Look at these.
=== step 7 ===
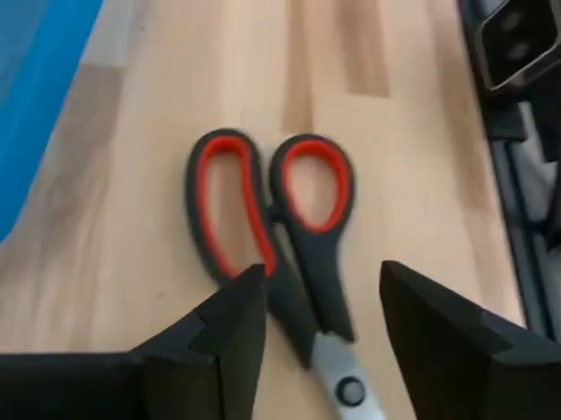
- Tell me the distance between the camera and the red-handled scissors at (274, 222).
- 165 mm
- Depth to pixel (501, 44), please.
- 190 mm
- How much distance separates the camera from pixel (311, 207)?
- 178 mm
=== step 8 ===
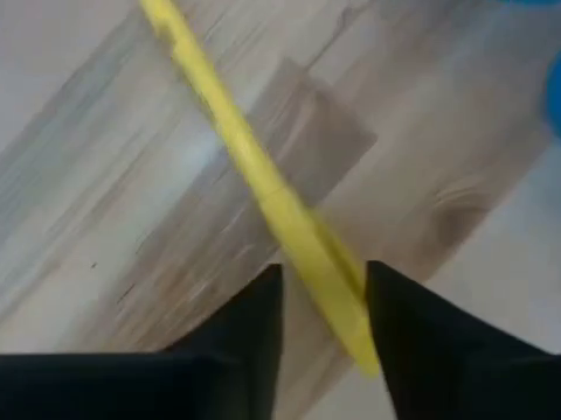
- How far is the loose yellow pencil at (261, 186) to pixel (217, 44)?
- 51 mm
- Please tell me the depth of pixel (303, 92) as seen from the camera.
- 129 mm
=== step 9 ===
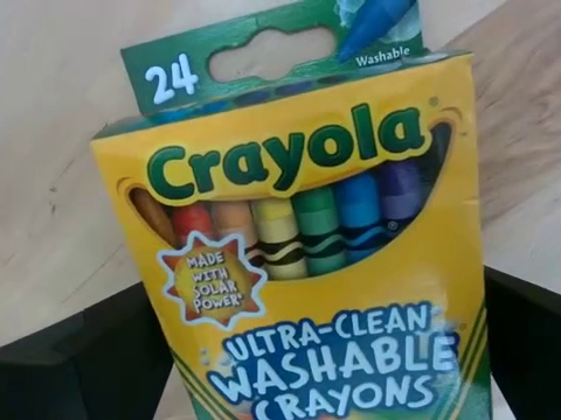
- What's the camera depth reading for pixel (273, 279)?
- 73 mm
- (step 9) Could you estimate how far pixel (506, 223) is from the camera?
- 105 mm
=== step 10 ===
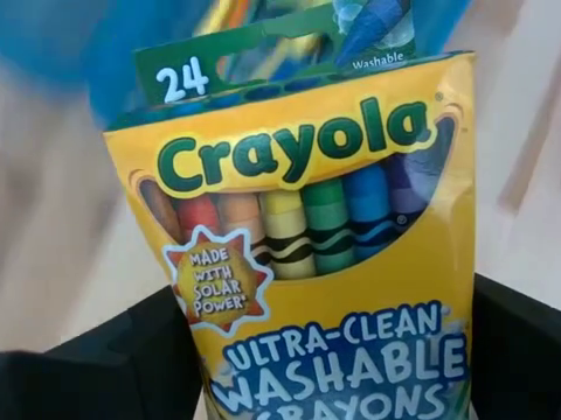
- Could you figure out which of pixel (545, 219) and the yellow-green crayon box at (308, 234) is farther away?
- pixel (545, 219)
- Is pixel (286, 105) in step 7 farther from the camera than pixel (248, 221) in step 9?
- yes
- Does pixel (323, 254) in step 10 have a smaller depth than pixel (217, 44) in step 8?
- yes
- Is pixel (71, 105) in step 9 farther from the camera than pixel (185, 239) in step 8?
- no
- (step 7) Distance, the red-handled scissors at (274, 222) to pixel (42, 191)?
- 96 mm
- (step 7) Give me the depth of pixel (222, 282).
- 150 mm
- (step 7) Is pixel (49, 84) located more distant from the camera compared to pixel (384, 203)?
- no
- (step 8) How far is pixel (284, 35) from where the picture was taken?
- 129 mm
